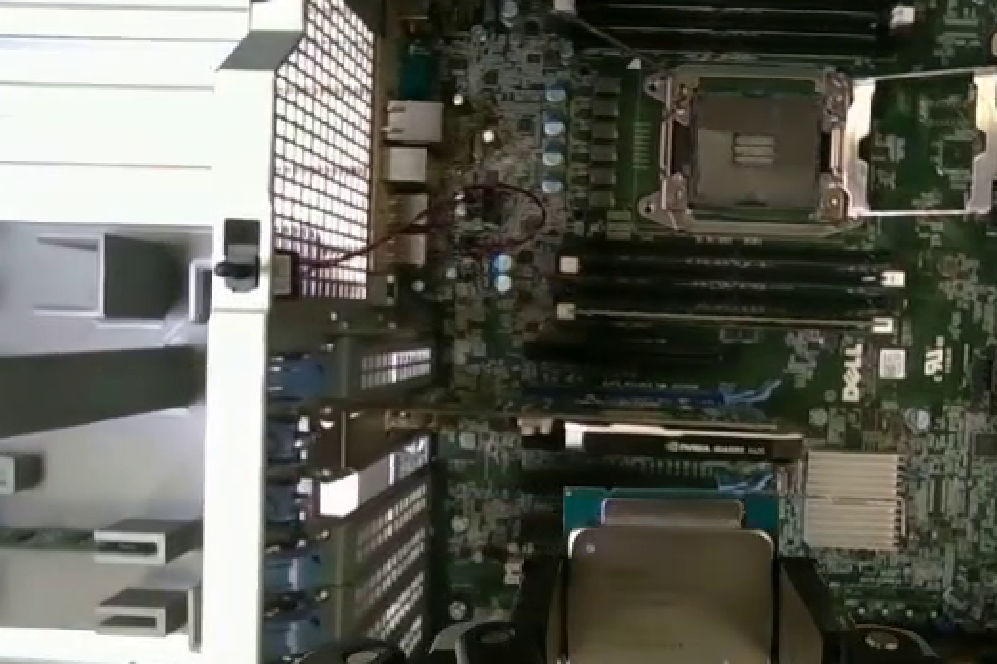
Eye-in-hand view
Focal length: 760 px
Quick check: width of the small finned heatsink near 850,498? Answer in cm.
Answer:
Probably around 4.5cm.
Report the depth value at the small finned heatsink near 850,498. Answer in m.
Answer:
That's 0.346m.
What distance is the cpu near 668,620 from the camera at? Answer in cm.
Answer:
It's about 15.7cm away.
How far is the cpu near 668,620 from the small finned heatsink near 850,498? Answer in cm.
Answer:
Straight line: 21.3cm.
